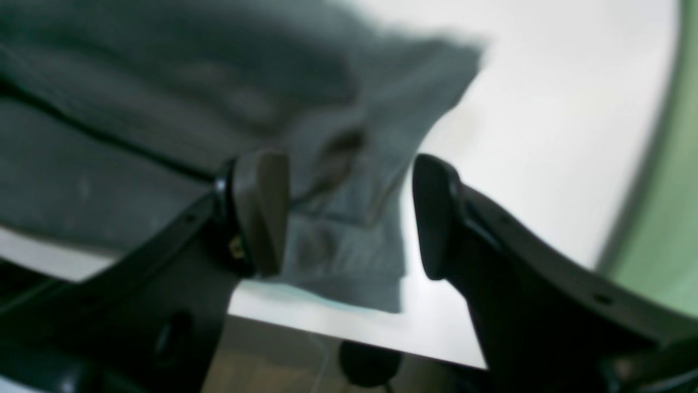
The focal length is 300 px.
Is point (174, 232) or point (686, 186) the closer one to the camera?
point (174, 232)

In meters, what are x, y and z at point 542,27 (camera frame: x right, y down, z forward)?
(0.114, -0.100, 0.175)

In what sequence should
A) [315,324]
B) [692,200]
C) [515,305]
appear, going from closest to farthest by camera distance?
[515,305]
[315,324]
[692,200]

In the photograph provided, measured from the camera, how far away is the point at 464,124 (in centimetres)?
17.3

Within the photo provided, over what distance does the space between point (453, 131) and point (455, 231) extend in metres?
0.105

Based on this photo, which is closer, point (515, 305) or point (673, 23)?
point (515, 305)

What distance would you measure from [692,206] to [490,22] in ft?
0.734

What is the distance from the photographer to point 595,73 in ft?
0.620

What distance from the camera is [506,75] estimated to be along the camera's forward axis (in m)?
0.175

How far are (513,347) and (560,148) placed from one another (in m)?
0.171

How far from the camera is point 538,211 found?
194 millimetres

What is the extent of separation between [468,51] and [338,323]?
169 mm

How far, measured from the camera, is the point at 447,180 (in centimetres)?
8.6

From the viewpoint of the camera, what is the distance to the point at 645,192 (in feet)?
0.700

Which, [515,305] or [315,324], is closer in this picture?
[515,305]

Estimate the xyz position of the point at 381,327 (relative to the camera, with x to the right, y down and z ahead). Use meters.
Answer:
(0.019, 0.077, 0.177)

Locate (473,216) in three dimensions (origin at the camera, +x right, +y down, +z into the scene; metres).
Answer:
(0.033, 0.005, 0.081)

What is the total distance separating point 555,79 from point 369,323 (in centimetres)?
18.5

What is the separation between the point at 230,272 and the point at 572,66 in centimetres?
22.3

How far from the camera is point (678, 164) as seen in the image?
216 millimetres

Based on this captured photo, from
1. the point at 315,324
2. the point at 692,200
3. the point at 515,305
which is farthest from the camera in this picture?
the point at 692,200

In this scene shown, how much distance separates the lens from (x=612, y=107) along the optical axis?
0.196 m

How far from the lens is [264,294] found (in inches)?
6.30
